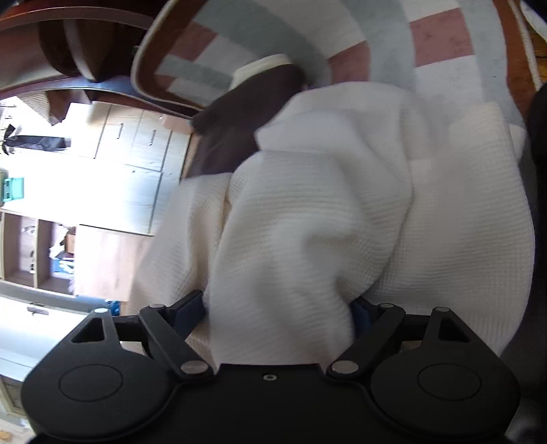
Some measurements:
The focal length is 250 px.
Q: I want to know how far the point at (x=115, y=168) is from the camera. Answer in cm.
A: 131.6 cm
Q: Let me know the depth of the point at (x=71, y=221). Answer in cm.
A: 124.0 cm
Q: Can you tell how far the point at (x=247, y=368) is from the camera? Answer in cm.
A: 5.8 cm
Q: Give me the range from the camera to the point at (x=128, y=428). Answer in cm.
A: 3.3 cm
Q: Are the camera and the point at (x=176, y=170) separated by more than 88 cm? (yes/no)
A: yes
